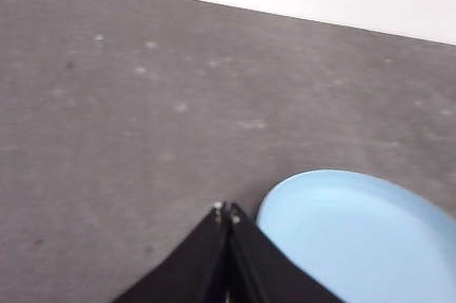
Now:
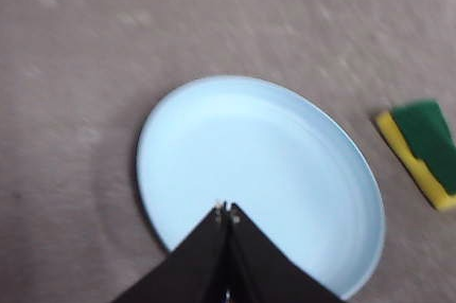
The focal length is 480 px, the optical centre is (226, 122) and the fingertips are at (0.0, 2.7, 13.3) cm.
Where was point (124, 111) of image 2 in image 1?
[243, 193]
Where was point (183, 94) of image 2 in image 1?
[298, 180]
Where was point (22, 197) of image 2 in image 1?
[154, 251]
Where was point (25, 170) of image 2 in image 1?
[158, 230]
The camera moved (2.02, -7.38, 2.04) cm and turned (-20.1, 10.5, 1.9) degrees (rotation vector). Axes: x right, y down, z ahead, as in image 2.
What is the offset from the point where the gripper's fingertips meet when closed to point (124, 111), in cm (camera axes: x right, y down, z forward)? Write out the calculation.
Match in image 1: (243, 193)
Lens distortion: small
Corrected for the turn = (243, 193) rotated by (20.1, -10.5, -1.9) degrees = (153, 23)
Shift in y = 23 − 111 = -88 px
Pixels from centre = 23 − 122 = -99 px
Depth = (focal length × move down − pixels from centre × move ahead) ÷ shift = (480 × (-7.38) − (-99) × 2.04) ÷ (-88) = (-3542.4 − (-201.96)) ÷ (-88) = -3340.44 ÷ (-88) = 38.0 cm
Right of the camera = (x − centre x) × depth ÷ focal length = (124 − 226) × 38.0 ÷ 480 = -8.1 cm
Down from the camera = (y − centre y) × depth ÷ focal length = (111 − 122) × 38.0 ÷ 480 = -0.9 cm
Offset = (right, down, depth) − fingertips = (-8.1, -0.9, 38.0) − (0.0, 2.7, 13.3) = (-8.1, -3.6, 24.7) cm
Between the fingers? no
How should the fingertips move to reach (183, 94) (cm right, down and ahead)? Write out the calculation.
Match in image 1: (298, 180)
Lens distortion: small
Corrected for the turn = (298, 180) rotated by (20.1, -10.5, -1.9) degrees = (208, 8)
Shift in y = 8 − 94 = -86 px
Pixels from centre = 8 − 122 = -114 px
Depth = (focal length × move down − pixels from centre × move ahead) ÷ shift = (480 × (-7.38) − (-114) × 2.04) ÷ (-86) = (-3542.4 − (-232.56)) ÷ (-86) = -3309.84 ÷ (-86) = 38.5 cm
Right of the camera = (x − centre x) × depth ÷ focal length = (183 − 226) × 38.5 ÷ 480 = -3.4 cm
Down from the camera = (y − centre y) × depth ÷ focal length = (94 − 122) × 38.5 ÷ 480 = -2.2 cm
Offset = (right, down, depth) − fingertips = (-3.4, -2.2, 38.5) − (0.0, 2.7, 13.3) = (-3.4, -4.9, 25.2) cm
Between the fingers? no
